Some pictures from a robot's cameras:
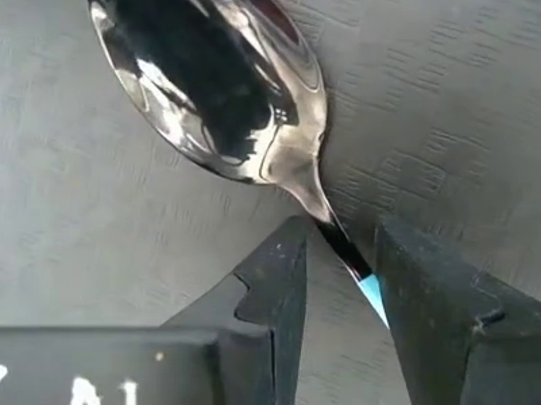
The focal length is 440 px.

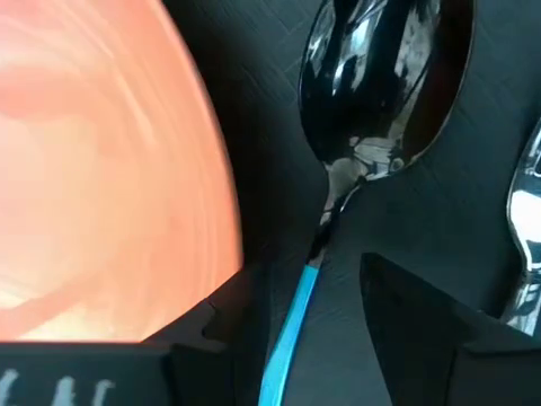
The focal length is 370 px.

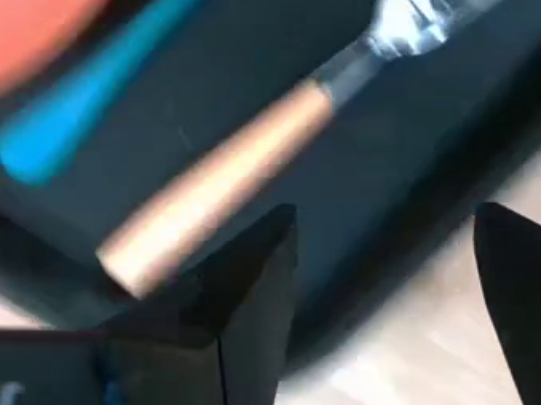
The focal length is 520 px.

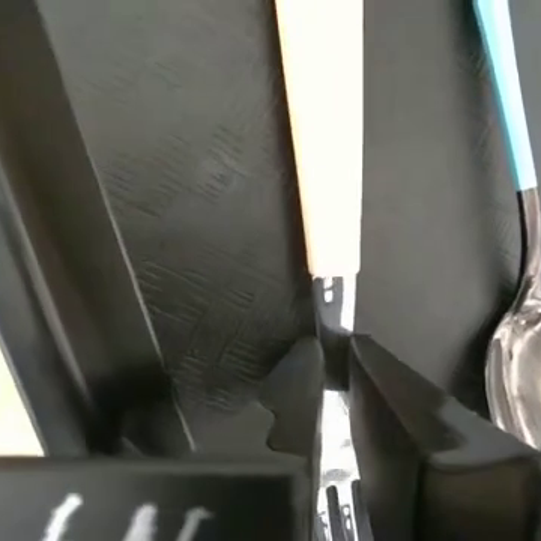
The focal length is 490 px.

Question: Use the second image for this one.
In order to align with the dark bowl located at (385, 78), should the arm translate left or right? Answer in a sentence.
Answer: With respect to the fingers, the dark bowl located at (385, 78) is located on the right.

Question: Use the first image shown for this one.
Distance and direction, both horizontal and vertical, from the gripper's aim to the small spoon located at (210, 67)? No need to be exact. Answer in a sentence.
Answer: Before approaching the small spoon located at (210, 67), the arm must first move 3 cm to the left and 4 cm up.

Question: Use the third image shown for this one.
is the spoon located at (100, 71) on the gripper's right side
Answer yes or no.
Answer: No.

